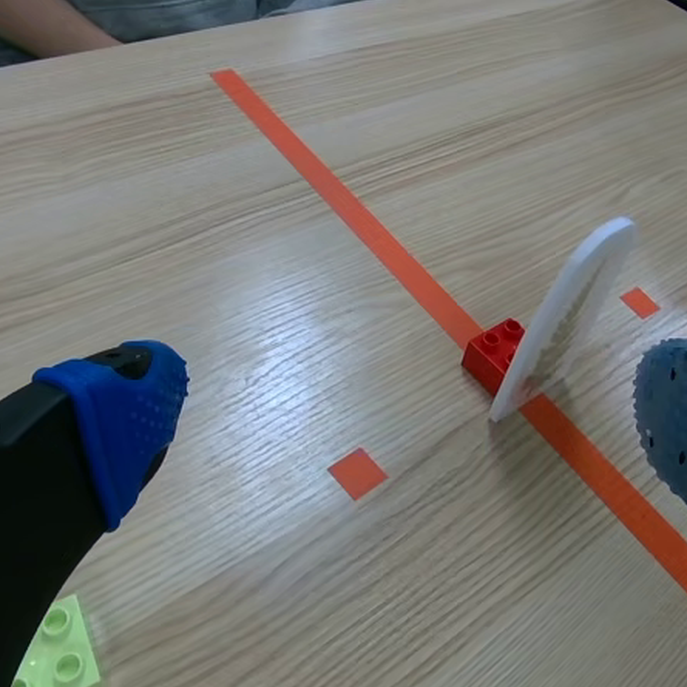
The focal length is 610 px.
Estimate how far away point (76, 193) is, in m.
0.361
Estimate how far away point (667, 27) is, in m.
0.625
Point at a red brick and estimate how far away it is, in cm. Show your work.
Position in the image: (496, 351)
Edge pixels: (476, 380), (503, 321)
Size in the image = √((503 - 476)² + (380 - 321)²) = 65 px
True size ≈ 3.5 cm
Distance from the camera = focal length × true size / size in the image = 610 × 3.5 / 65 = 32.8 cm
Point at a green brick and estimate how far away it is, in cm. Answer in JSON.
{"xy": [57, 663], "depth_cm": 20.9}
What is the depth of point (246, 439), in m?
0.281
